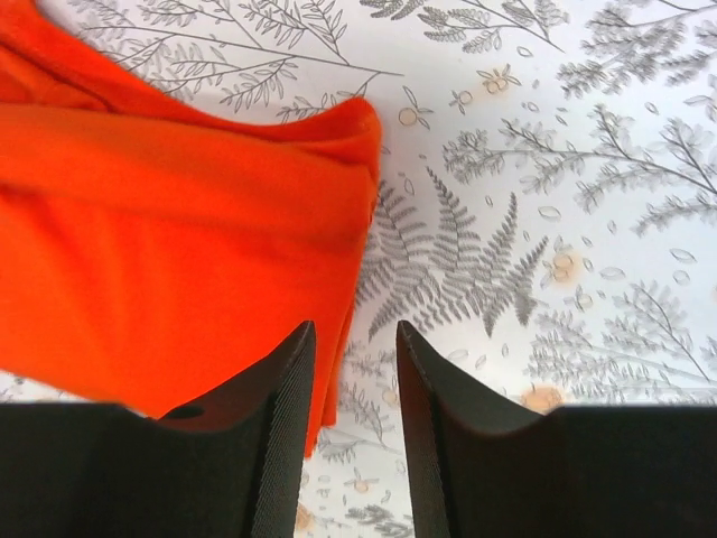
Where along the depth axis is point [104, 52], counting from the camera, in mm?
222 mm.
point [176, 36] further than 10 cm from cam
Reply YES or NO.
YES.
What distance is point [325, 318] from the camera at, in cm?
21.8 cm.
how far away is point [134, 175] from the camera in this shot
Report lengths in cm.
18.1 cm.
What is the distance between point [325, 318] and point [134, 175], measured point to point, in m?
0.106 m.
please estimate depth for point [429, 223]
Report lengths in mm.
225 mm.
